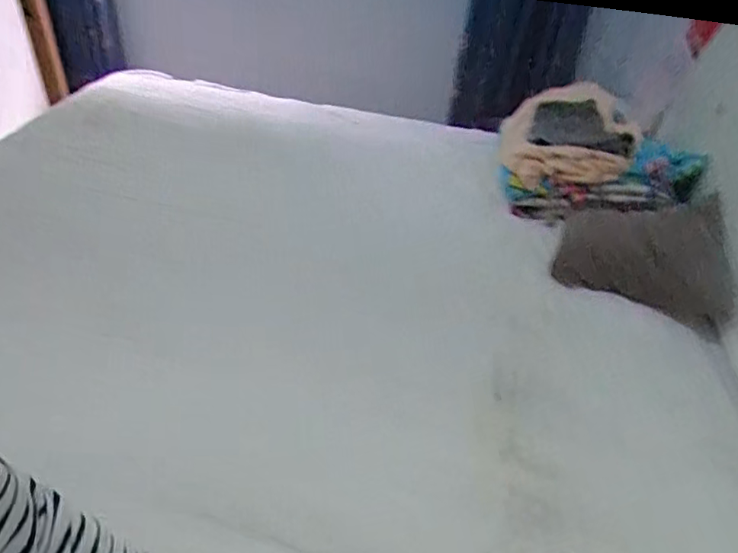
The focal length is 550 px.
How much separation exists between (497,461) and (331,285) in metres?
0.689

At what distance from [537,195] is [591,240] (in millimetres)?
161

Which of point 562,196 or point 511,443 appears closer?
point 511,443

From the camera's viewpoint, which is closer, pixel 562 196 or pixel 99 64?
pixel 562 196

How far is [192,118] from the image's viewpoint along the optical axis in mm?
1634

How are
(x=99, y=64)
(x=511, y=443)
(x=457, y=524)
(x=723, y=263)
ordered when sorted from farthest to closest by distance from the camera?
(x=99, y=64), (x=723, y=263), (x=511, y=443), (x=457, y=524)

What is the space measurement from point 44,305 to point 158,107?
2.250 feet

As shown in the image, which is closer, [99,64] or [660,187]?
[660,187]

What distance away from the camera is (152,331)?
5.490 ft

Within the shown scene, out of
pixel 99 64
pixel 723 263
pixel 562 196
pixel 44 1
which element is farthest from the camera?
pixel 99 64

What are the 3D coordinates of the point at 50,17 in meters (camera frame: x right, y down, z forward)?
(-1.276, -1.037, 2.212)

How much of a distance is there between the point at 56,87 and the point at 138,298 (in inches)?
48.78

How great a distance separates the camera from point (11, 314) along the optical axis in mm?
1612

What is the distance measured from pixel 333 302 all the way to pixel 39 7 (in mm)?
1758

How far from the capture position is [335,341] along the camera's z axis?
141.6 cm

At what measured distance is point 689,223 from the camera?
3.902 ft

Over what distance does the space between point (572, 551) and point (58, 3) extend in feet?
8.534

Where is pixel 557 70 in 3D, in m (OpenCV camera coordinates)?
(0.765, -0.837, 2.239)

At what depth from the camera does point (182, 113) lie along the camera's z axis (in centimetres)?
163.2

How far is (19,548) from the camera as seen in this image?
1.005 ft

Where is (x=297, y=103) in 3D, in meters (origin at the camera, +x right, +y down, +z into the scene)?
(-0.206, -0.498, 1.591)

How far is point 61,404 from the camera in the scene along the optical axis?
5.604 feet

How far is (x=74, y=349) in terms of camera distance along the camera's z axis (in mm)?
1697
